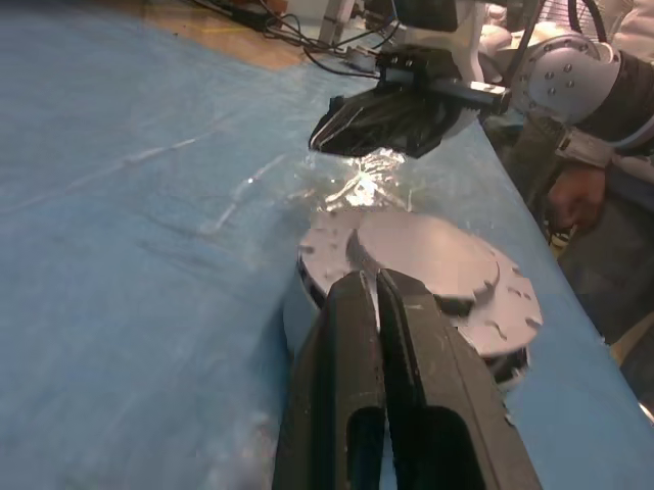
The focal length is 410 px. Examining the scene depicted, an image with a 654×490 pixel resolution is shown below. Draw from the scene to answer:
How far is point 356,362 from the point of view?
0.211ft

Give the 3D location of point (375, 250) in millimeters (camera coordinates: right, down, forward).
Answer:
(16, 1, 139)

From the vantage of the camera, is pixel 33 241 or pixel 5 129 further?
pixel 5 129

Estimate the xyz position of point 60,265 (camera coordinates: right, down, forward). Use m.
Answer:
(-0.105, 0.007, 0.157)

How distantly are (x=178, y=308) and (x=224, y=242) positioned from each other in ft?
0.173

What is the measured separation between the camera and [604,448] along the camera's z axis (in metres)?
0.165

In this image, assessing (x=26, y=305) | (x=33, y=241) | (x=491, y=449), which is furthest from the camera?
(x=33, y=241)

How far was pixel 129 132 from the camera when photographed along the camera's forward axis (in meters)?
0.275

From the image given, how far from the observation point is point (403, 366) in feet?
0.219

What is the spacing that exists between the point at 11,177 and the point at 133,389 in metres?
0.143

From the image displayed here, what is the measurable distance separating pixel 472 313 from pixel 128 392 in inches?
4.37

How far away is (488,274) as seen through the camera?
0.460 ft

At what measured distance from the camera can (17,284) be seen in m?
0.144

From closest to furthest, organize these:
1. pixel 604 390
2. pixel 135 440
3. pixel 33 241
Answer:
1. pixel 135 440
2. pixel 33 241
3. pixel 604 390

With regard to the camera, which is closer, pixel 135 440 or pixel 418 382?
pixel 418 382

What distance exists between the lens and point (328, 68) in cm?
68.2

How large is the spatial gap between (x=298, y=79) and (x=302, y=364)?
0.564 metres

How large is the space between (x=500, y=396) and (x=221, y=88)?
0.429 meters

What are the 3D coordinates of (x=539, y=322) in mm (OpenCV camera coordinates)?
(72, 26, 137)

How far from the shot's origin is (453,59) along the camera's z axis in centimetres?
22.7

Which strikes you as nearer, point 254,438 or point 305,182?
point 254,438

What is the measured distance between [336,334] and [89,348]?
10.3 cm

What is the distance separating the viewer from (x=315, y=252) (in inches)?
5.63
